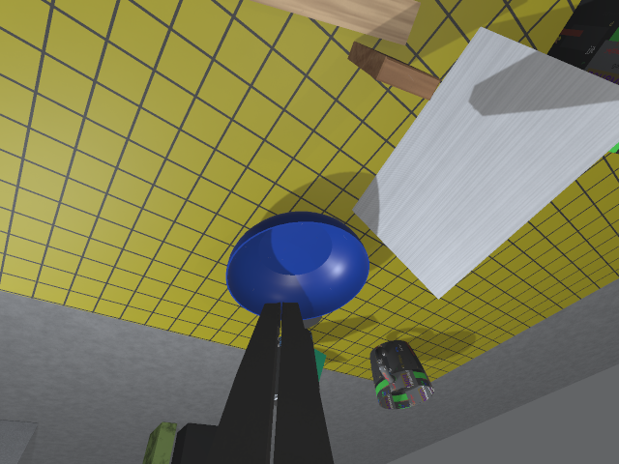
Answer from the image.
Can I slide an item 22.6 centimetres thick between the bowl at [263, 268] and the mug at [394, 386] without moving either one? No.
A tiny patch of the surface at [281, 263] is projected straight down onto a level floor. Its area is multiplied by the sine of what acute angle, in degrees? ~90 degrees.
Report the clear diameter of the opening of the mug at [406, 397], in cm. ~7.5 centimetres.
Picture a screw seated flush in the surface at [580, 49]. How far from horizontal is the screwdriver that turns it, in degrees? ~0 degrees.
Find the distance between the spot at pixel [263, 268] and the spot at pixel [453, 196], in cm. ~18.5 centimetres.
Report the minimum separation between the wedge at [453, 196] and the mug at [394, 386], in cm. ~18.9 centimetres.
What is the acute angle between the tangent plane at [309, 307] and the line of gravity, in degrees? ~13 degrees.
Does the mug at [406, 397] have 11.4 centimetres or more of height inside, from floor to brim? No.
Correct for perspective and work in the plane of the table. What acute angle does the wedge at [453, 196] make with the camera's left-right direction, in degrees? ~62 degrees.
